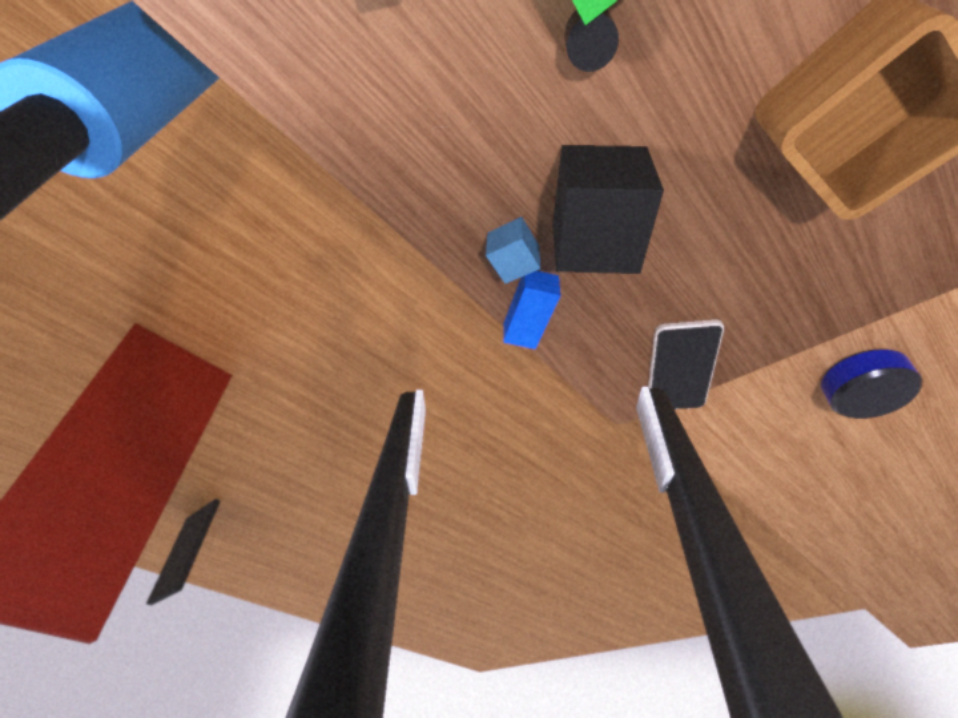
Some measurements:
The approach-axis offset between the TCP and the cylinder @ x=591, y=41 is 289 millimetres.
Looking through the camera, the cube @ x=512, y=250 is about 436 millimetres away.
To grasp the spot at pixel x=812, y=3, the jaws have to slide right.
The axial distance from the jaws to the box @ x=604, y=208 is 245 millimetres.
